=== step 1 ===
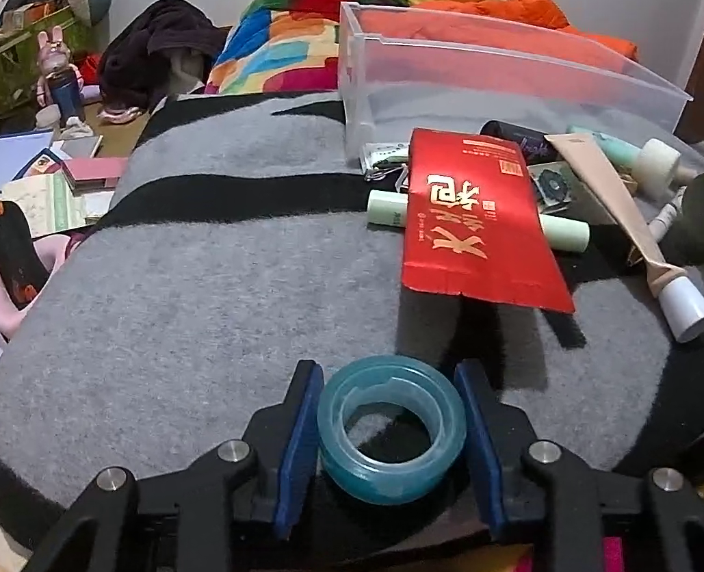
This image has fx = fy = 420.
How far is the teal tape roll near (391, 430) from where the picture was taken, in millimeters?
121
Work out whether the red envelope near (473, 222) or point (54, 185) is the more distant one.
point (54, 185)
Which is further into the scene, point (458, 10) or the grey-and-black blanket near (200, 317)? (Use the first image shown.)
point (458, 10)
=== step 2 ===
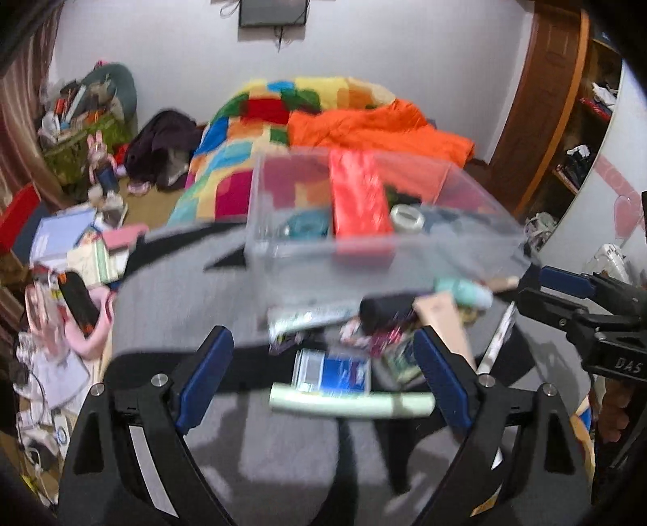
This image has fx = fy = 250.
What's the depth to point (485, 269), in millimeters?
214
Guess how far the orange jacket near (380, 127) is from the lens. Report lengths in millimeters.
579
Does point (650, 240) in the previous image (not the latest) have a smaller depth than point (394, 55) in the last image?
yes
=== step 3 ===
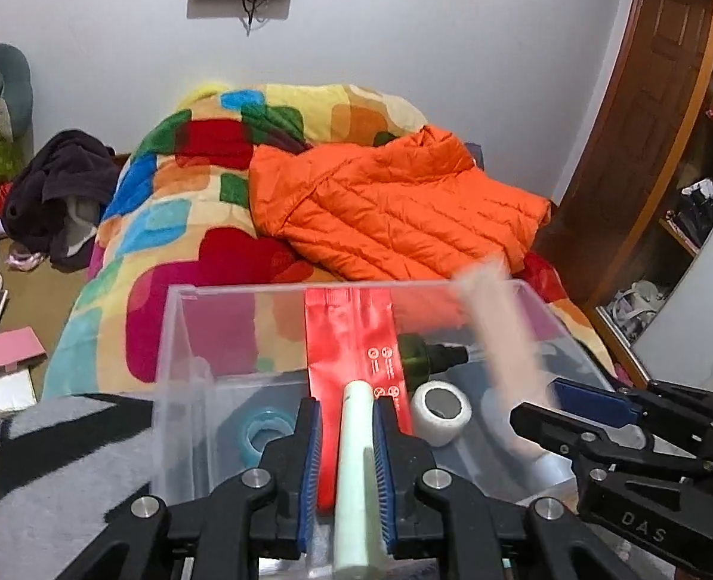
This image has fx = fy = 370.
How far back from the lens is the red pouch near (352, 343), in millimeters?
207
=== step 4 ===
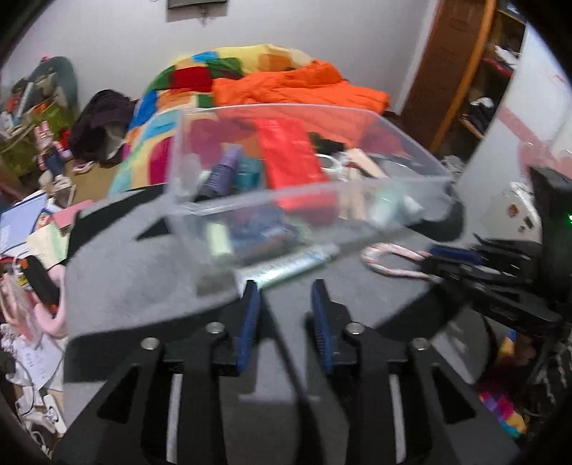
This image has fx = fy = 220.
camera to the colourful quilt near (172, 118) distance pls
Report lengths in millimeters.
479
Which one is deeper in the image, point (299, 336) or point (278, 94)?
point (278, 94)
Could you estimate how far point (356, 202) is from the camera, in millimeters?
149
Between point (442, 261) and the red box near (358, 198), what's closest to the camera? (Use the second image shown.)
point (442, 261)
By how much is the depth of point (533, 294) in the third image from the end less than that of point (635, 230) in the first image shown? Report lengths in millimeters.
49
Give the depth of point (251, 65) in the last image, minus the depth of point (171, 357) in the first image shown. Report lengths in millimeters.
517
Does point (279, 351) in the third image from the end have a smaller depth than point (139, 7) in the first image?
yes
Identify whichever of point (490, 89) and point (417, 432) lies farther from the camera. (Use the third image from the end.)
point (490, 89)
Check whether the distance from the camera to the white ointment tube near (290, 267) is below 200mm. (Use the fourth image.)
yes
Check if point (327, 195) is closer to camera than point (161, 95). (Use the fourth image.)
yes
